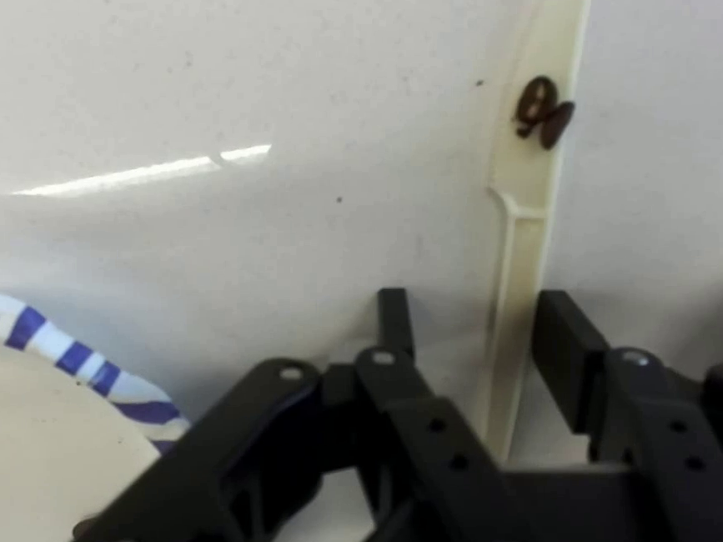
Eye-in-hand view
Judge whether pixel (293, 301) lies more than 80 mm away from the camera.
Yes.
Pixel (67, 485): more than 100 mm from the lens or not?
Yes.
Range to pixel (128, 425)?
177 mm.
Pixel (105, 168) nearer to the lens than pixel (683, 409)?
No.
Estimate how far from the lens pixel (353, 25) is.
Roughly 143 mm from the viewpoint.
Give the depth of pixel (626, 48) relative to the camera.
About 147 mm.
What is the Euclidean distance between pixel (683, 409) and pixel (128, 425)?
It's about 144 mm.
